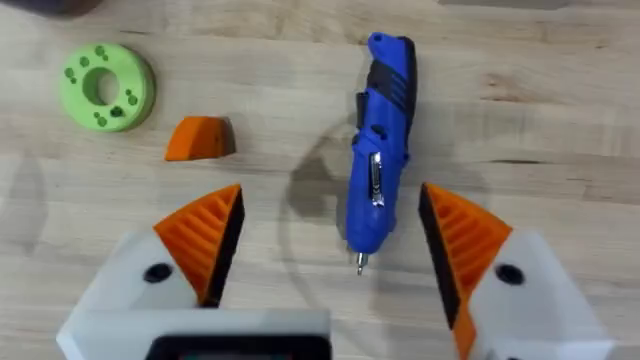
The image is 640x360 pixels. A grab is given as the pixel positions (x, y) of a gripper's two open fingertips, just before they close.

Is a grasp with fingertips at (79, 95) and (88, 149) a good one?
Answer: No

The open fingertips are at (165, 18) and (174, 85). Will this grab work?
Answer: No

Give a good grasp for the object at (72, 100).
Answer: [[103, 141], [111, 92]]

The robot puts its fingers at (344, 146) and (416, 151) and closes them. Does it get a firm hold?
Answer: Yes

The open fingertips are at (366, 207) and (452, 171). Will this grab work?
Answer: No

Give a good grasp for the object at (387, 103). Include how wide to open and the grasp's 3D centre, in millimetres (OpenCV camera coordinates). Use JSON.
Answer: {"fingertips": [[341, 143], [420, 150]], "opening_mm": 76, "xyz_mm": [54, -27, 354]}

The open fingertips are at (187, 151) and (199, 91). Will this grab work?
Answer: No

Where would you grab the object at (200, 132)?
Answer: [[189, 99], [199, 182]]

